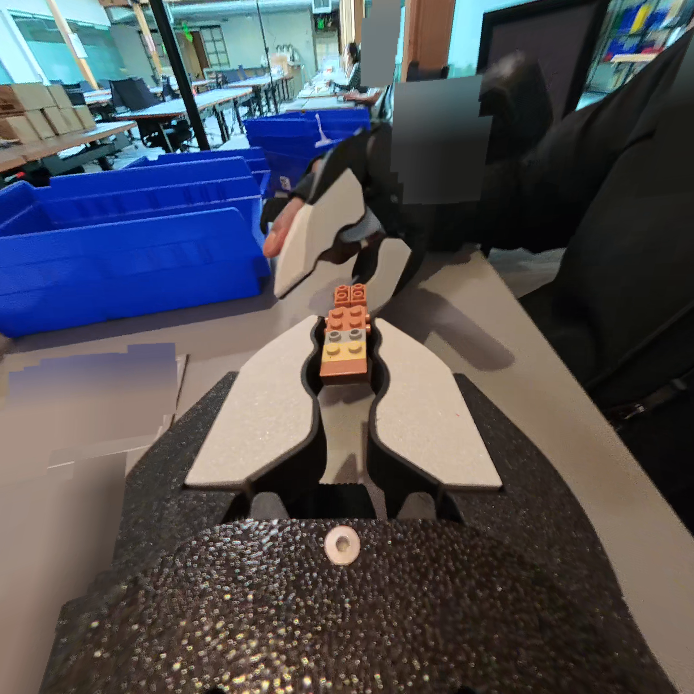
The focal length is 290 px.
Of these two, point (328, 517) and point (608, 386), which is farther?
point (608, 386)

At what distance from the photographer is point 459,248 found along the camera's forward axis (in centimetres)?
39.6

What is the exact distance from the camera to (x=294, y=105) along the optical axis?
3.546 metres

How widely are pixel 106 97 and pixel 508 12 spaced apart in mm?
6266

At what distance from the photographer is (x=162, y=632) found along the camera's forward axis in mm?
40

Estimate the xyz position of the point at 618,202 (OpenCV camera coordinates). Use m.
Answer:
(0.238, -0.126, 0.255)

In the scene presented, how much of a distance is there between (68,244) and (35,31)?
803.7 cm

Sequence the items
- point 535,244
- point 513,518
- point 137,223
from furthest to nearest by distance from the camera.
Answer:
point 535,244 → point 137,223 → point 513,518

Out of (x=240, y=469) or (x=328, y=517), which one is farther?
(x=328, y=517)

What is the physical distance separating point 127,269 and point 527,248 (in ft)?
1.598

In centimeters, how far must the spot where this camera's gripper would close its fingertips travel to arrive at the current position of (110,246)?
25.4

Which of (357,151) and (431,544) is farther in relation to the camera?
(357,151)

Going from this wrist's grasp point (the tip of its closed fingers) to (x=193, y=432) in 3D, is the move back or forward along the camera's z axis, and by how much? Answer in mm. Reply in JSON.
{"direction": "back", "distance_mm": 70}

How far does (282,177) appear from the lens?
0.780 metres

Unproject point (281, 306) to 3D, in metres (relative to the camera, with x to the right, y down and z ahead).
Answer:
(-0.073, -0.045, 0.323)

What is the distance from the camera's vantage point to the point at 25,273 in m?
0.261

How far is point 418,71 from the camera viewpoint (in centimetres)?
96.6

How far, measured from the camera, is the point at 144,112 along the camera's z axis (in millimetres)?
3290

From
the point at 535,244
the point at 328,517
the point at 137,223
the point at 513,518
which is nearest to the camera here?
the point at 513,518

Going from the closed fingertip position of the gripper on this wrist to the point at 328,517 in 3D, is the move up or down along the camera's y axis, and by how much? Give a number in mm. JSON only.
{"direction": "down", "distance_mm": 112}

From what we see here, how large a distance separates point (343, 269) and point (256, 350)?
6.40 inches

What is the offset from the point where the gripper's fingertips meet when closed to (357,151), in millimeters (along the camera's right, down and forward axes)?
(8, -115, 45)

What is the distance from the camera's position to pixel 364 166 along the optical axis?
0.192 metres

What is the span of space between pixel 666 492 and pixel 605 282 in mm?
161

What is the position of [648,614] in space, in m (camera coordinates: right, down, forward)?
(0.140, 0.124, 0.135)

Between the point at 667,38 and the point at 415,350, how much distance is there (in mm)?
5589

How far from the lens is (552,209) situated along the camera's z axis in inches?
13.56
